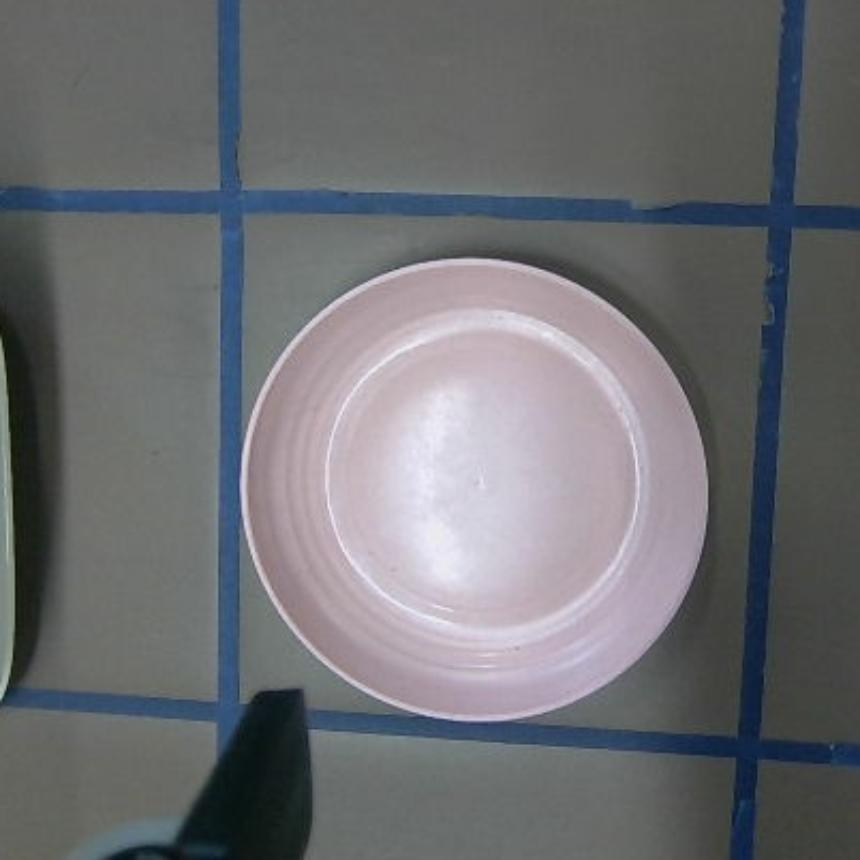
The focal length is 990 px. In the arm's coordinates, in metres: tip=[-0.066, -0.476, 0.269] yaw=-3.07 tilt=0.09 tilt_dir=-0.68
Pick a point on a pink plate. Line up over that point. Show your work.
Pink plate: pixel (475, 469)
Going straight down, the gripper lands at: (601, 442)
Gap right in the picture ≈ -0.057 m
Gap up in the picture ≈ -0.012 m
Picture right, in the arm's axes = (cos(yaw), sin(yaw)) = (cos(-3.07), sin(-3.07)) = (-0.997, -0.072)
Picture up, in the arm's axes = (-sin(yaw), cos(yaw)) = (0.072, -0.997)
Move = gap right · picture right + gap up · picture up = -0.057 · (-0.997, -0.072) + (-0.012) · (0.072, -0.997) = (0.056, 0.016) m
Goal = tip + move = (-0.066, -0.476) + (0.056, 0.016) = (-0.010, -0.460) m
Distance to move = √(0.056² + 0.016²) = 0.058 m
Lined up before moving (within 0.02 m)? 0.058 ≥ 0.02, so no
